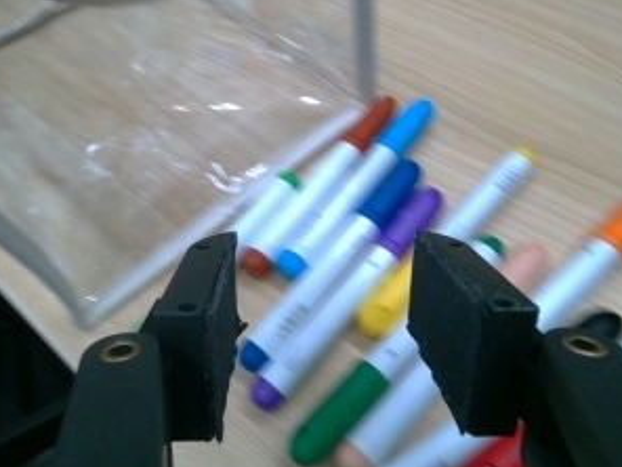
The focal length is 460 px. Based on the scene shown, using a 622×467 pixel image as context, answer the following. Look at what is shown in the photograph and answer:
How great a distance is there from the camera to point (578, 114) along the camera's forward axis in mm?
280

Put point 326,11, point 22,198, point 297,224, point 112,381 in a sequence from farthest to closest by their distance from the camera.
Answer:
point 326,11 → point 22,198 → point 297,224 → point 112,381

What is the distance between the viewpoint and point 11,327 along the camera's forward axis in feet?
0.945

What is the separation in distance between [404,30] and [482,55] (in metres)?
0.056

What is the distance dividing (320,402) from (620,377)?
0.447 feet

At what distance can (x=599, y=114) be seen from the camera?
0.919 feet

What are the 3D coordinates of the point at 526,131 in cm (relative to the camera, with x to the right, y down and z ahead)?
(12.6, -6.0, 27.4)

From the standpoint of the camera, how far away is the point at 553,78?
0.297m

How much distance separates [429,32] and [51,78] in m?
0.263

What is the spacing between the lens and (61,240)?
0.235m

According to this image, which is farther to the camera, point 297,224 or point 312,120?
point 312,120

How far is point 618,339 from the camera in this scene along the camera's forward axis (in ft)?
0.661

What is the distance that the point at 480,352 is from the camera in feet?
0.233

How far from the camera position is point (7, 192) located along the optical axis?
9.92 inches

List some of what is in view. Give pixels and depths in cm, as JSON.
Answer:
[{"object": "green-capped marker", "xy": [347, 411], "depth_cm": 18.0}, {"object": "purple marker", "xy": [347, 299], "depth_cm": 20.4}, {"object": "blue marker", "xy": [337, 261], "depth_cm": 21.4}]

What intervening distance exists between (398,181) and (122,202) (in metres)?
0.149

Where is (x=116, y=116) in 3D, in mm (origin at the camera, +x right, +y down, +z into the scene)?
(-123, -74, 283)
